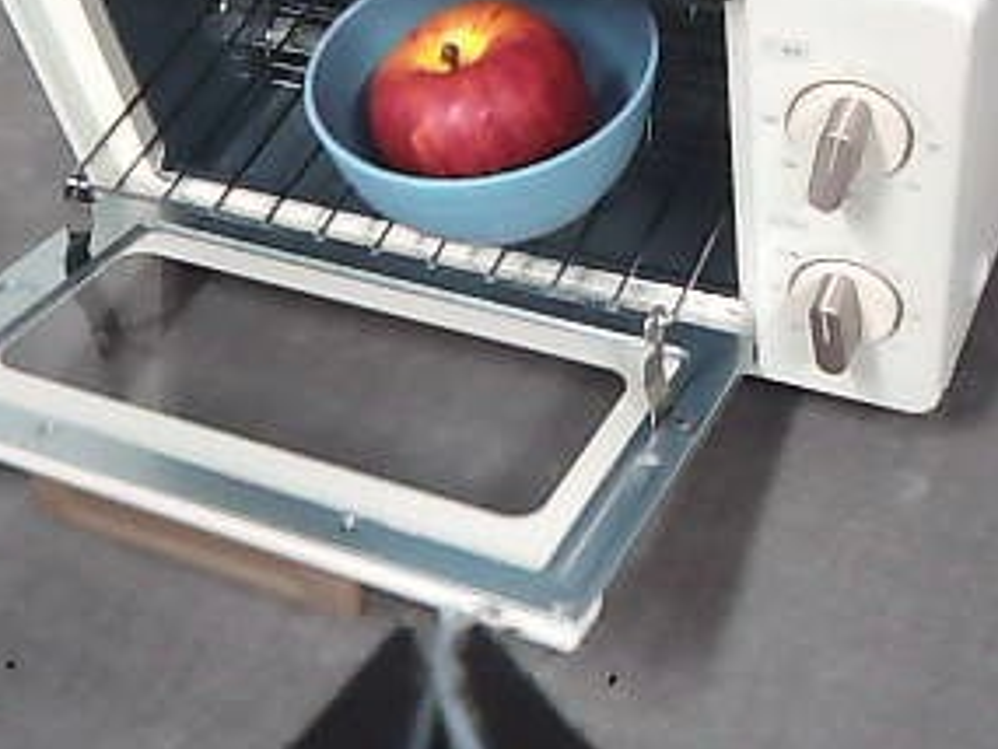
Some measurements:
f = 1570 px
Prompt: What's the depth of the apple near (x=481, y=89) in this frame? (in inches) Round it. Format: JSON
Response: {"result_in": 21}

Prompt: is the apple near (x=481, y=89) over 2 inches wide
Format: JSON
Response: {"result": true}

